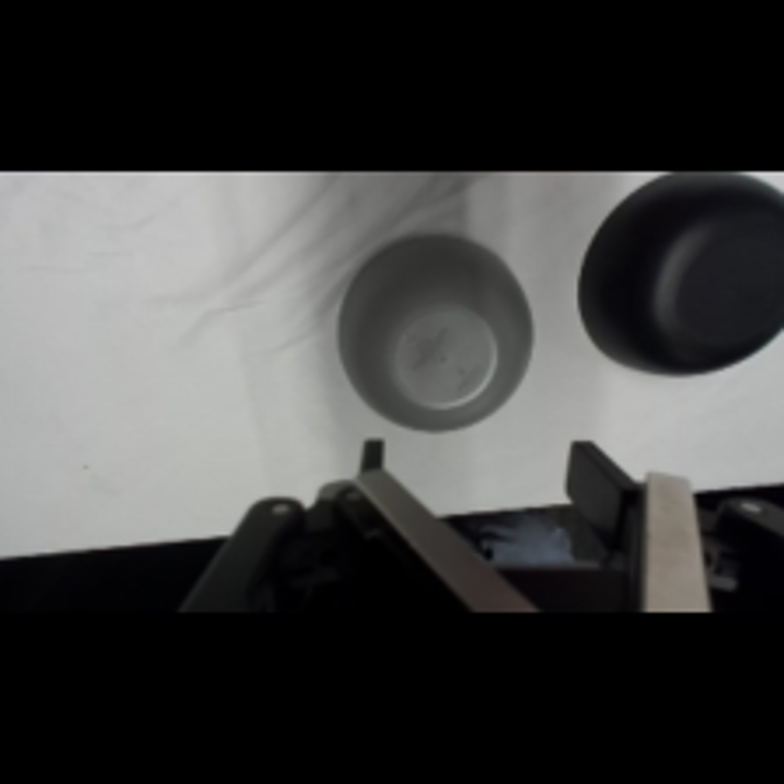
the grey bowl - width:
15.8 cm.
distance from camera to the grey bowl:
32.3 cm.
